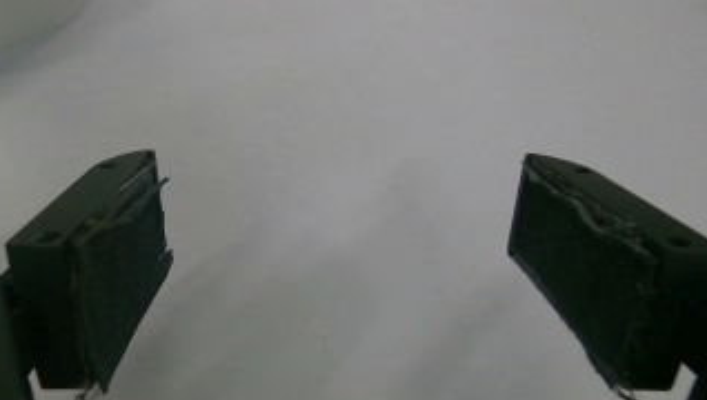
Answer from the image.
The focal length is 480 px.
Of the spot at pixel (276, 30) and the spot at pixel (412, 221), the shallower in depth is the spot at pixel (412, 221).
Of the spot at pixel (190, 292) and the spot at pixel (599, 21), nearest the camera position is the spot at pixel (190, 292).
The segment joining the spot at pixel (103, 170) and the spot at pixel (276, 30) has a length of 10.4 cm.
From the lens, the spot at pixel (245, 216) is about 13.4 cm away.
